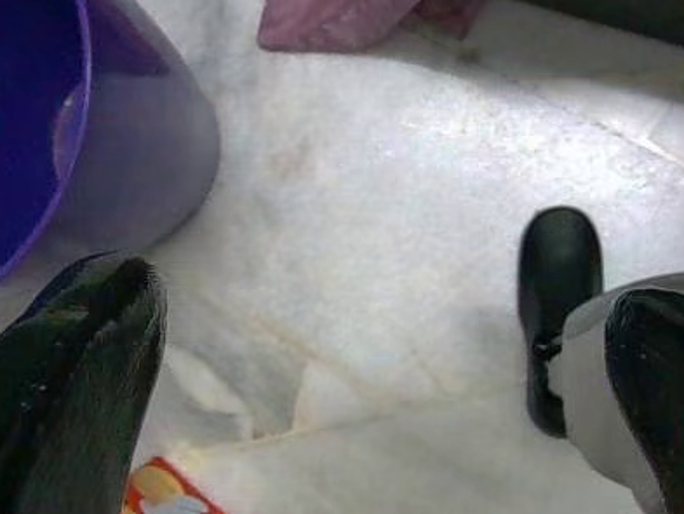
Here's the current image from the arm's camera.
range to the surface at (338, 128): 61.7 cm
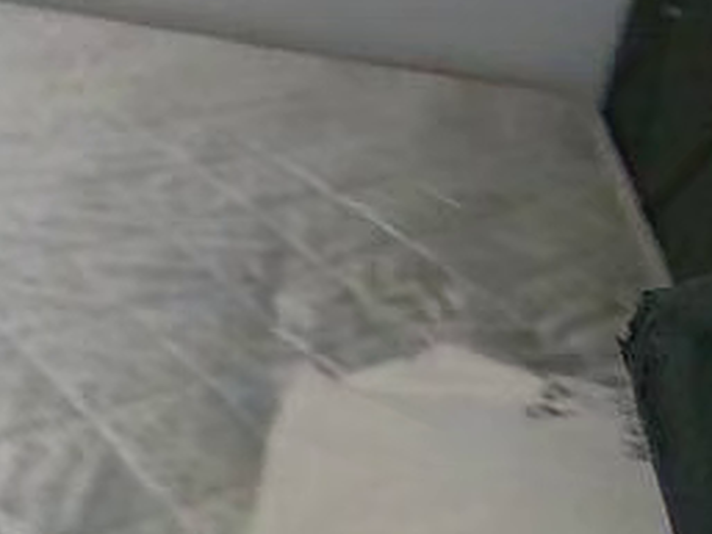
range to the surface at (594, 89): 131.5 cm
